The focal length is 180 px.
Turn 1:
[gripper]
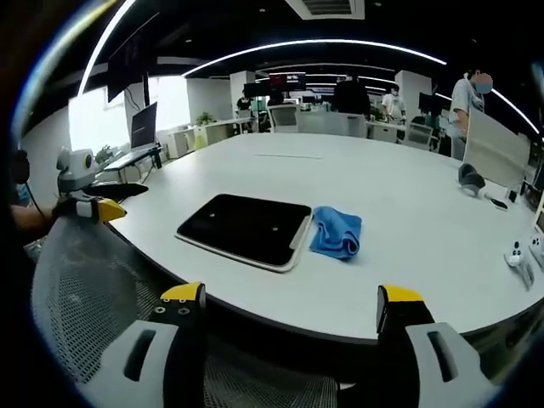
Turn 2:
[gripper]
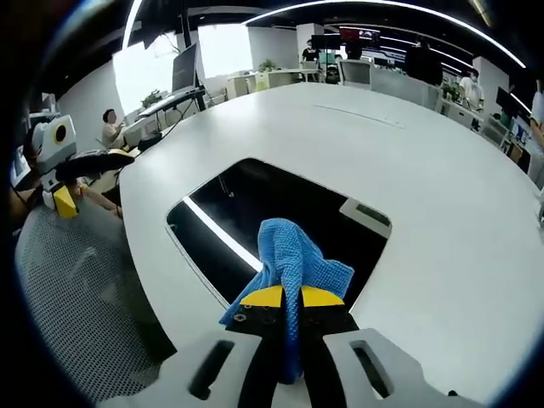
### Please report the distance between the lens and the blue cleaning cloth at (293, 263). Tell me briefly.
Close to 11.0 cm.

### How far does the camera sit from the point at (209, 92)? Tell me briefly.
Looks like 369.9 cm.

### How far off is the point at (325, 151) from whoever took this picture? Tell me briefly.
Around 27.4 cm.

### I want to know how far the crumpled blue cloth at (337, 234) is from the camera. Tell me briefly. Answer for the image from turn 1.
The crumpled blue cloth at (337, 234) sits about 24.0 cm away.

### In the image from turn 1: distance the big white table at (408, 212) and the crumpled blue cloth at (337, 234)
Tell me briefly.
Somewhere around 20.2 cm.

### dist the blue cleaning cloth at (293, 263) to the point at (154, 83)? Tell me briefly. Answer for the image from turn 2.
roughly 475.5 cm

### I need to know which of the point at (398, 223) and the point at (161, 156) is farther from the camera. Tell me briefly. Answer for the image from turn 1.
The farther one is the point at (161, 156).

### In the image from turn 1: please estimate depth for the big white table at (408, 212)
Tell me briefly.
Around 30.9 cm.

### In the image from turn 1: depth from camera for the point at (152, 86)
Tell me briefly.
Maybe 314.6 cm.

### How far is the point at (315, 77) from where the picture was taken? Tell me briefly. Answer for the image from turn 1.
Close to 517.9 cm.

